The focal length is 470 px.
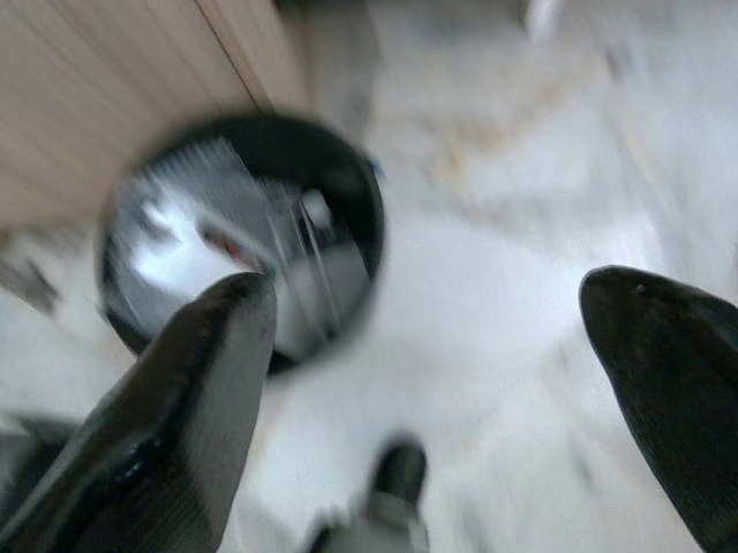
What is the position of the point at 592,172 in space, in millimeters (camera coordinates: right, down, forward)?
(328, -141, 684)

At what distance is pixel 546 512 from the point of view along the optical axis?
0.607 m

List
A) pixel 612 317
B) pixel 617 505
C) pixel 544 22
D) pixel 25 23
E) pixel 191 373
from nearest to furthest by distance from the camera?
pixel 191 373 → pixel 612 317 → pixel 25 23 → pixel 617 505 → pixel 544 22

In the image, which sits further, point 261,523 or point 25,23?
point 261,523

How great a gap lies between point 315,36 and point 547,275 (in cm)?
58.8

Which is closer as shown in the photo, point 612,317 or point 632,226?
point 612,317

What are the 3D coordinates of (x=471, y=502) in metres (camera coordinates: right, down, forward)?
(0.137, 0.314, 0.620)

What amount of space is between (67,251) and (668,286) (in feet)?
3.183

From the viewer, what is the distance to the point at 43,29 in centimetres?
38.9

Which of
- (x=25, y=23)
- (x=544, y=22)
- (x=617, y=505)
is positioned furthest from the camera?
(x=544, y=22)

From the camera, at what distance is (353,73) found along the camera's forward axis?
0.822 m

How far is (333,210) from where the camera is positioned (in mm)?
613

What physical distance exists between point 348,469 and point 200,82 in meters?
0.522

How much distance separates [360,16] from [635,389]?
2.961 ft

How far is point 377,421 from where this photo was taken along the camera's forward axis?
2.159ft

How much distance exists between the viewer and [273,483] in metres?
0.658

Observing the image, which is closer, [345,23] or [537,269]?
[537,269]

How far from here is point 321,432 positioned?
665 millimetres

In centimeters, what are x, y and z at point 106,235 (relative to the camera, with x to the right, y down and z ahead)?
(-26.6, -3.3, 47.4)

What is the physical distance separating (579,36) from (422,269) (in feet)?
1.500

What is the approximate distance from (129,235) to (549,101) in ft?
2.038

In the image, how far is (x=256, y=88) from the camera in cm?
50.5

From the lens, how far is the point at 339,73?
0.827 m
